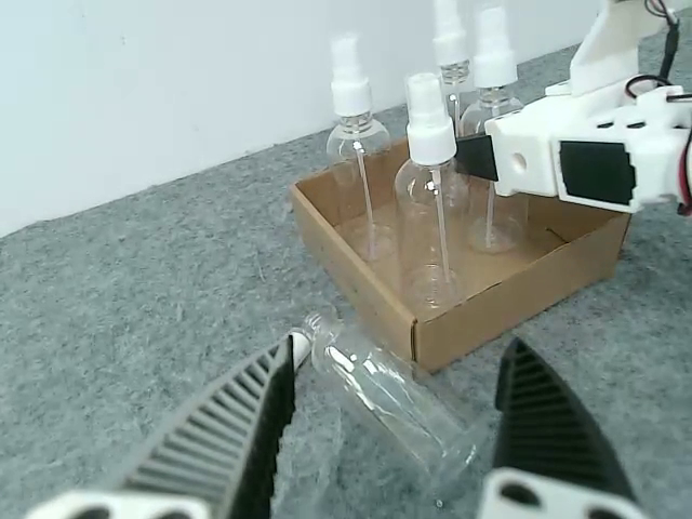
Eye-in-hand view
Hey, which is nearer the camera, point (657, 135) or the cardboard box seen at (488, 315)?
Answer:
Point (657, 135)
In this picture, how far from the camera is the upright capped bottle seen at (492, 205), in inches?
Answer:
12.2 inches
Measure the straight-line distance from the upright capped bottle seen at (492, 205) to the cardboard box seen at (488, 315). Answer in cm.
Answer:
8.1 centimeters
